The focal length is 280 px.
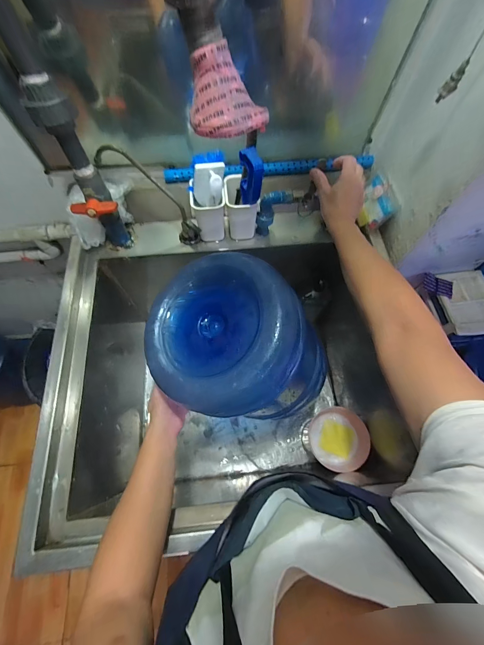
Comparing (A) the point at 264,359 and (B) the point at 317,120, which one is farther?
(B) the point at 317,120

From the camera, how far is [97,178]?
0.532 meters

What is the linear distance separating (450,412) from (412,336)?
0.370 feet

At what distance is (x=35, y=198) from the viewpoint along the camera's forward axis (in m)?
0.674

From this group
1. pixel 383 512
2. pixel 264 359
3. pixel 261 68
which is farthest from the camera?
pixel 261 68

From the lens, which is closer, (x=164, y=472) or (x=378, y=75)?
(x=164, y=472)

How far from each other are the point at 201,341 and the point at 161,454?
0.623 ft

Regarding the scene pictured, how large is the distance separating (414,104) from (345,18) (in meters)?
0.889

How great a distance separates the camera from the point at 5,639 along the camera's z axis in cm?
99.3

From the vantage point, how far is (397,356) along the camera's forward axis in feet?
1.107

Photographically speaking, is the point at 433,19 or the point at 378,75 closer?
the point at 433,19

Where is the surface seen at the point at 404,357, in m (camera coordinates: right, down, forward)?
(0.195, 0.043, 0.331)

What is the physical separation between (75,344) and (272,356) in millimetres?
425

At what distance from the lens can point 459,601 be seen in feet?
0.526

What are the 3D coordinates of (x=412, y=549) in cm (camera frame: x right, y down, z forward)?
(12.5, 16.7, 20.3)

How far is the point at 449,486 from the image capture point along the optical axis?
8.40 inches

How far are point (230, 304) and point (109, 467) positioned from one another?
0.483 meters

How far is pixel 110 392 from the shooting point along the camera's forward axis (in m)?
0.855

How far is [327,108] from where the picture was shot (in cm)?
66.4

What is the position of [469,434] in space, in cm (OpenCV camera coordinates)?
(18.6, 9.1, 22.4)

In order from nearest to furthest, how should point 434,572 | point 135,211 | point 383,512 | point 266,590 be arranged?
point 434,572, point 266,590, point 383,512, point 135,211

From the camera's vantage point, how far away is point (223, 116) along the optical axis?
0.740 feet

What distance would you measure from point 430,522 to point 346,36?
1.524m
